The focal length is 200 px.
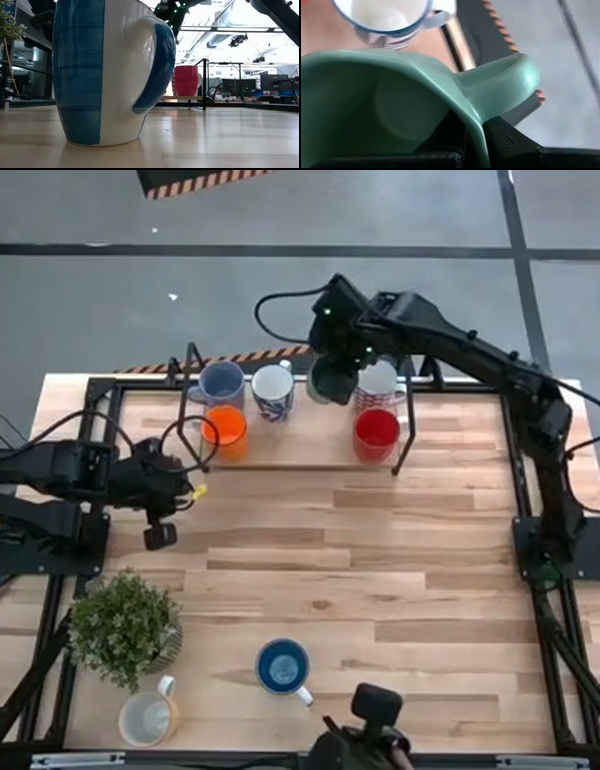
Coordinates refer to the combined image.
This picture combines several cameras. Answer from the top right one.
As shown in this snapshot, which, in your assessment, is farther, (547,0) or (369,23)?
(547,0)

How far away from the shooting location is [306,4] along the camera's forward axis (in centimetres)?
24.2

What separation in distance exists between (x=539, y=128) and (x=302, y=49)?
4.384 ft

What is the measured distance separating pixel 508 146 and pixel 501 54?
1243 millimetres

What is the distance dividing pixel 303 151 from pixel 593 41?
1830mm

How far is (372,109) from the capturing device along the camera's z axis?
130mm

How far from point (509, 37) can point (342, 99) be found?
51.09 inches

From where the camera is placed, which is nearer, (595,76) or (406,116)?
(406,116)

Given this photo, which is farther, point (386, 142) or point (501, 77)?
point (386, 142)

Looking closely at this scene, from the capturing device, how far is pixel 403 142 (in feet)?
0.435

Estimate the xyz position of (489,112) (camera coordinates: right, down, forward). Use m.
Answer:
(0.017, 0.013, 0.088)

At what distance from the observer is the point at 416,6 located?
16.7cm

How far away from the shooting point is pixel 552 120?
1.316 metres

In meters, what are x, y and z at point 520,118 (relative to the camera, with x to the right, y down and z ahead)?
(0.441, 0.216, 1.247)

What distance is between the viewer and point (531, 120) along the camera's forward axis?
127.5 cm

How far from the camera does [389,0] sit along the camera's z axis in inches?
6.39

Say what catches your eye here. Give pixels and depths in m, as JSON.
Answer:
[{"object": "handle", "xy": [507, 75], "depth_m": 0.093}, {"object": "green mug", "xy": [374, 103], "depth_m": 0.131}, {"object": "patterned mug", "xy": [382, 2], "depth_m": 0.161}]

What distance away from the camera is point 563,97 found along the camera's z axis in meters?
1.353
